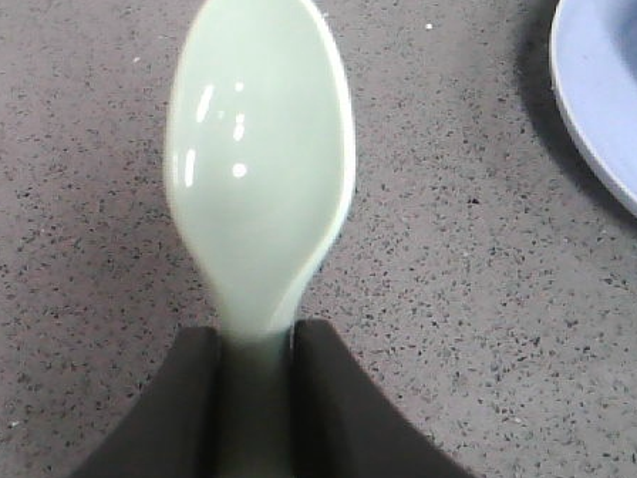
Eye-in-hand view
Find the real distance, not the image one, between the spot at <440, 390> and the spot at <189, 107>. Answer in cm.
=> 20.3
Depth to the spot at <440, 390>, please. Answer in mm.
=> 295
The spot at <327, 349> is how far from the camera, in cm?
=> 10.7
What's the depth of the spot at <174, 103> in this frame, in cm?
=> 12.7
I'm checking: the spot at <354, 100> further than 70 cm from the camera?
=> Nope
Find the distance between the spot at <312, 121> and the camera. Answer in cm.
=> 12.5
